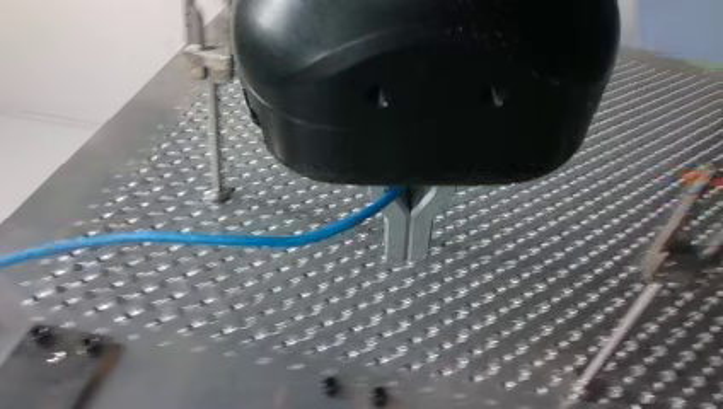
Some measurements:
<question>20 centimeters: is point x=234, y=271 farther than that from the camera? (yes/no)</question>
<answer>yes</answer>
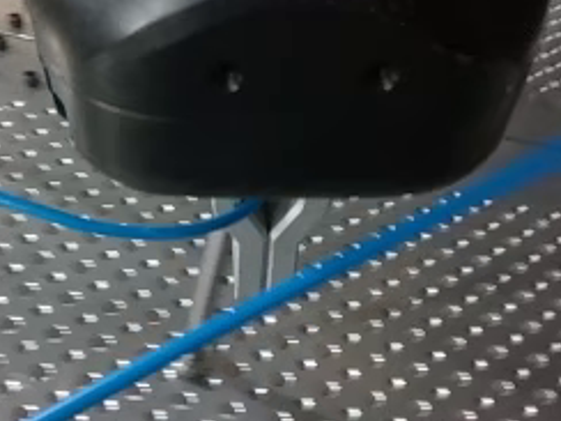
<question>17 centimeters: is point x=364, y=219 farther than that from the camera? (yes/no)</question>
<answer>yes</answer>
